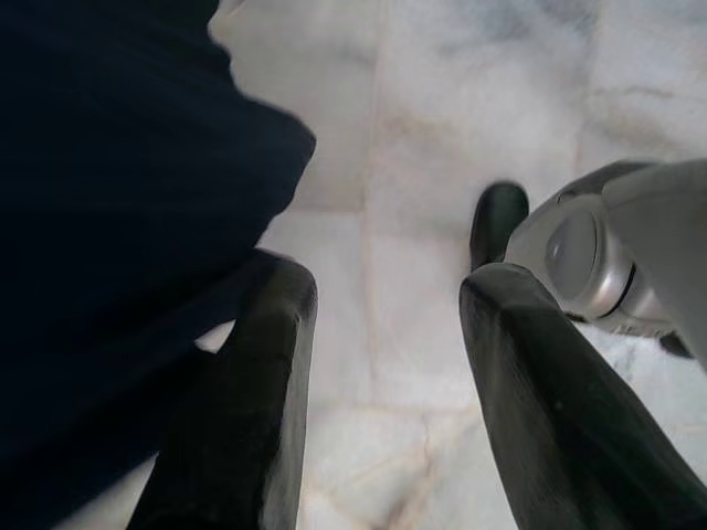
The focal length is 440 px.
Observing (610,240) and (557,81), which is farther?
(557,81)

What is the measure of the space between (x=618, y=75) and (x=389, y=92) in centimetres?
28.6

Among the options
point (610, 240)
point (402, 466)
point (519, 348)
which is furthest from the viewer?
point (402, 466)

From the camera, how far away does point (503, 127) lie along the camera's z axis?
22.72 inches

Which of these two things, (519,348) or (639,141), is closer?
(519,348)

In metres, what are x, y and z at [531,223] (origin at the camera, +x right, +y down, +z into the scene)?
(0.134, -0.033, 0.339)

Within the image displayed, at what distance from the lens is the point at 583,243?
0.879 feet

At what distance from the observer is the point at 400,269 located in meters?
0.614

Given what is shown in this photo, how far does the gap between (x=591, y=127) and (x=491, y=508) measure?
545 millimetres

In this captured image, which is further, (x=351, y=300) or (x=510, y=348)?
(x=351, y=300)

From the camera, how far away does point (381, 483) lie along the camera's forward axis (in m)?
0.662

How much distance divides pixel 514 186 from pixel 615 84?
0.572 feet

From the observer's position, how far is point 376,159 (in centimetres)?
60.0

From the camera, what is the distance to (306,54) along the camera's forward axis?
0.594 meters

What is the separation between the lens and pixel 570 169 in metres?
0.577

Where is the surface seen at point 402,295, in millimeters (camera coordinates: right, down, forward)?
(65, 40, 618)

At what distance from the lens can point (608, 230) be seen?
0.250 m

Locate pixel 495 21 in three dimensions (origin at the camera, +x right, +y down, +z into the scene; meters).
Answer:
(0.176, -0.310, 0.561)

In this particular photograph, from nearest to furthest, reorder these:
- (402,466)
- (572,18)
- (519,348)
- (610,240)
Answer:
(519,348) < (610,240) < (572,18) < (402,466)

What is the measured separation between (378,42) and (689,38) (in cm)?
38.0

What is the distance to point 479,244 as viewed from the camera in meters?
0.585

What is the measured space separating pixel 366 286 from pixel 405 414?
194 millimetres

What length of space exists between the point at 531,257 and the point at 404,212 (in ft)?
0.960
